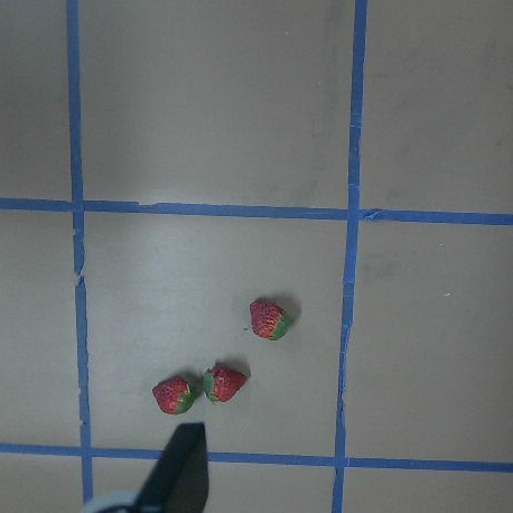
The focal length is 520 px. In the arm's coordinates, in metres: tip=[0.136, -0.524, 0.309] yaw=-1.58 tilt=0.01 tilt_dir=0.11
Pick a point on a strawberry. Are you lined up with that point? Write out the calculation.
Strawberry: pixel (175, 394)
Spot straight below the gripper: (339, 277)
Error right in the image: about -0.148 m
Error up in the image: about -0.099 m
Image right, in the arm's axes = (cos(yaw), sin(yaw)) = (cos(-1.58), sin(-1.58)) = (-0.009, -1.000)
Image up, in the arm's axes = (-sin(yaw), cos(yaw)) = (1.000, -0.009)
Move = error right * image right + error up * image up = -0.148 * (-0.009, -1.000) + (-0.099) * (1.000, -0.009) = (-0.098, 0.149) m
New position = tip + move = (0.136, -0.524) + (-0.098, 0.149) = (0.038, -0.375) m
Length of the move = sqrt((-0.098)^2 + 0.149^2) = 0.178 m
Lined up (within 0.02 m)? 0.178 >= 0.02, so no
